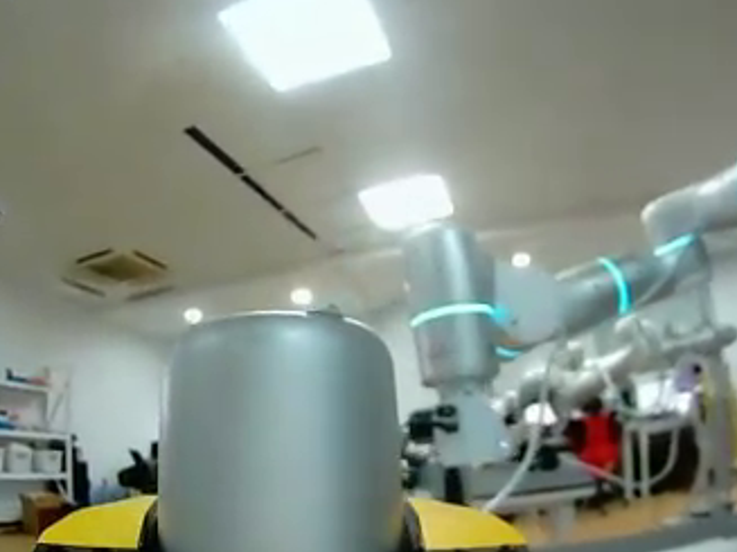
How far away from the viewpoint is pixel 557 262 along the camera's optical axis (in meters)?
4.82

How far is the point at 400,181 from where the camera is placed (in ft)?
10.69

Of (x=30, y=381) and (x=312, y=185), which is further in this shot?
(x=30, y=381)

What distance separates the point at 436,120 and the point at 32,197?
2756 millimetres

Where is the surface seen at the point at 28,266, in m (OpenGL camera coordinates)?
(-3.204, 0.123, -3.706)

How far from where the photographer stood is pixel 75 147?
93.40 inches

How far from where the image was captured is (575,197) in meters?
3.61

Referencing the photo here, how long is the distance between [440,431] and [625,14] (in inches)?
92.21

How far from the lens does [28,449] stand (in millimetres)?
3458

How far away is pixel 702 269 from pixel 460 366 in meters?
0.51

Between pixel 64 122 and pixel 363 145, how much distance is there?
5.819 feet

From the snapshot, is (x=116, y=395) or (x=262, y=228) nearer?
(x=262, y=228)

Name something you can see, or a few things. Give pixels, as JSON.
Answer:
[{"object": "probe", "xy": [280, 487]}]

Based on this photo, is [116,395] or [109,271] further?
[116,395]

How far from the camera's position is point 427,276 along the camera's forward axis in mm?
563

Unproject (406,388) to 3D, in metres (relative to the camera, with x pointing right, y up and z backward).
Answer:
(0.427, -1.194, -5.004)

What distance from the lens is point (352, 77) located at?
7.478 ft

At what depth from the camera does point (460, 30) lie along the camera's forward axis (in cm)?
201.9
